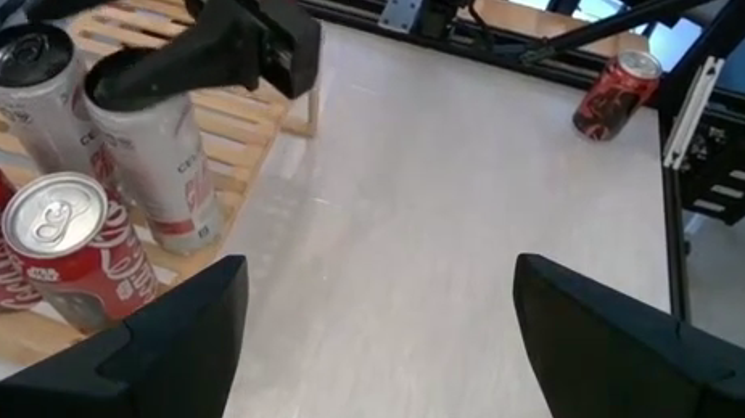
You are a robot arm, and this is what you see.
> How far should the end effector advance along its axis to be level with the silver can located at (152, 147)?
Approximately 0.185 m.
> Give me the side offset to the silver can located at (152, 147), measured from the fingertips.
Probably 0.109 m left.
